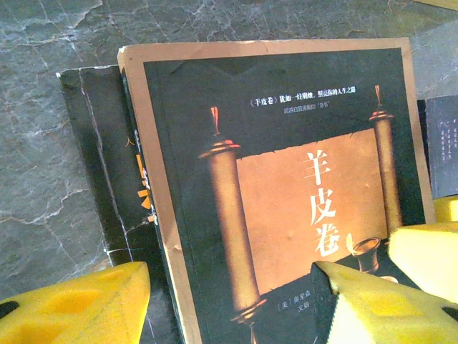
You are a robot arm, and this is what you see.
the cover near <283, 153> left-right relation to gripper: right
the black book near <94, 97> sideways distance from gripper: 4.8 cm to the left
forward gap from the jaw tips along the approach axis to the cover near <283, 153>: 4.1 cm
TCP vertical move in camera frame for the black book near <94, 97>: up
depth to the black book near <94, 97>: 9.8 cm
